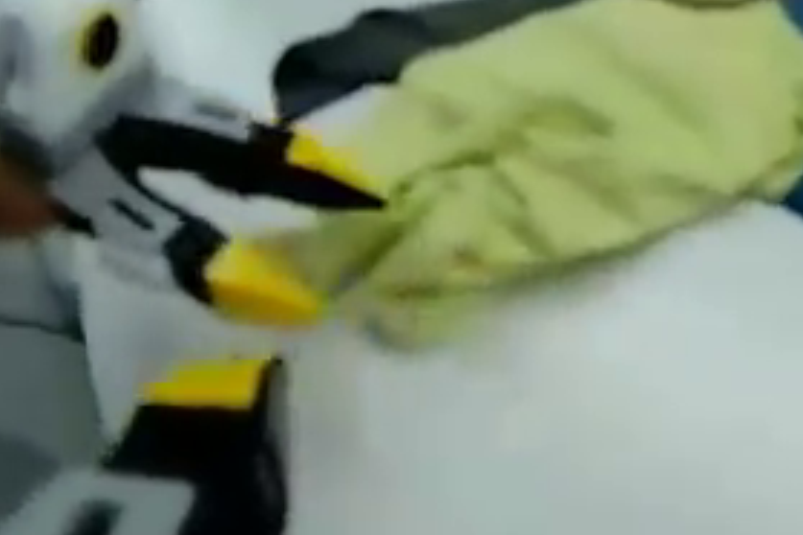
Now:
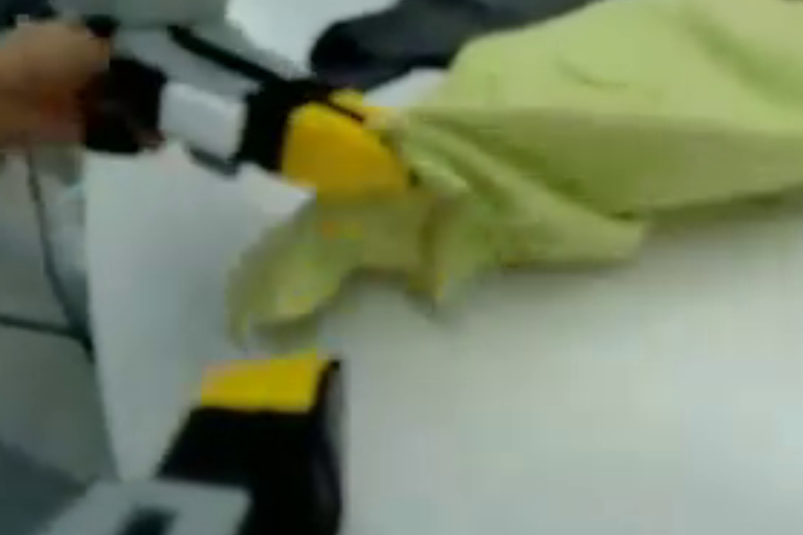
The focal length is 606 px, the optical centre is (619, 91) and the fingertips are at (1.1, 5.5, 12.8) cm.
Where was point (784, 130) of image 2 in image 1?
[687, 138]
